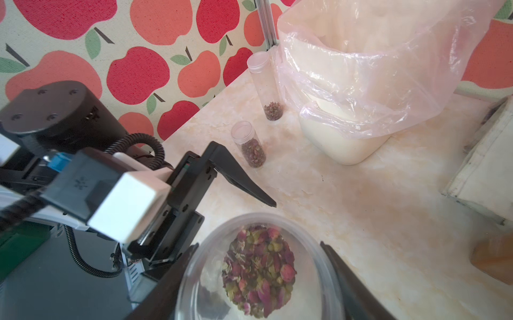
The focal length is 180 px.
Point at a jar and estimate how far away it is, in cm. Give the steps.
Location: (259, 61)
Endpoints: (256, 52), (274, 120)
Size in the image = sqrt((274 - 256)**2 + (120 - 52)**2) = 70 px
Real size ~ 18.1 cm
Distance = focal length * real size / size in the image = 180 * 18.1 / 70 = 46.5 cm
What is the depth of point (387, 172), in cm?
38.0
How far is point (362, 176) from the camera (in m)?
0.391
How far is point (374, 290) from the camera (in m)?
0.293
